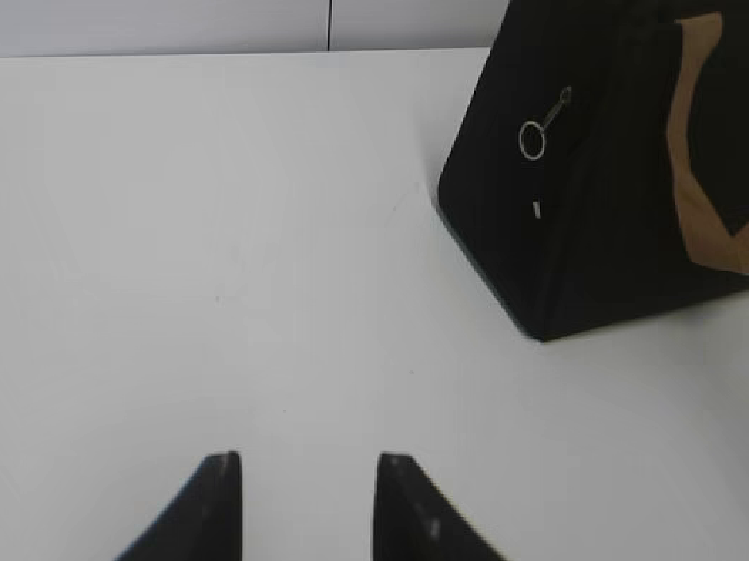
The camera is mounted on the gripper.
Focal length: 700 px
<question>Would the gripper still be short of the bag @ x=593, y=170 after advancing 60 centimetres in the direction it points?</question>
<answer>No</answer>
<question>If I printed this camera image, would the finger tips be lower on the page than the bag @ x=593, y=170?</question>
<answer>Yes.</answer>
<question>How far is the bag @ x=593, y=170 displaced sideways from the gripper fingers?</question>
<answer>About 153 millimetres right, I think.</answer>
